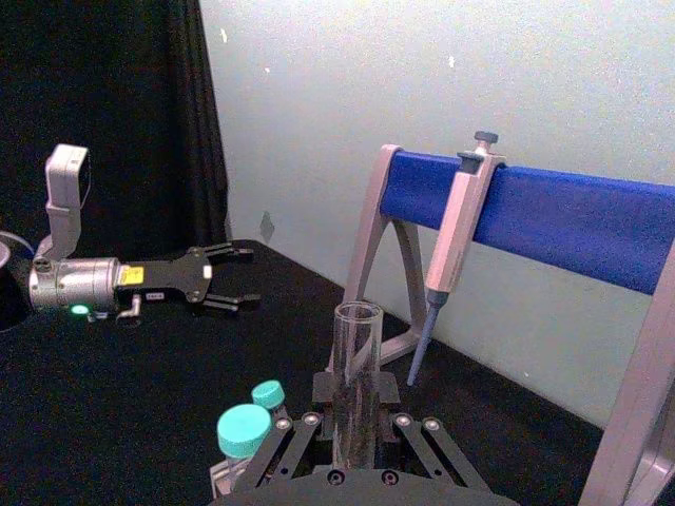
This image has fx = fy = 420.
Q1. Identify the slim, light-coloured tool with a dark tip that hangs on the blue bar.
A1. It is a pipette hanging on a stand.

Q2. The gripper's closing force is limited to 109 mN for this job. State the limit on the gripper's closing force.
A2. The gripper's closing force is limited to 109 mN.

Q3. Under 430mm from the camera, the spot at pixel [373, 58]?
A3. no

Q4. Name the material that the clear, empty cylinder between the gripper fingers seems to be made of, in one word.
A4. Glass

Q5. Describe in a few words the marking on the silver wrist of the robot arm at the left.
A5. A small yellow label

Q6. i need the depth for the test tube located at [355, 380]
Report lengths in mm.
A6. 139mm

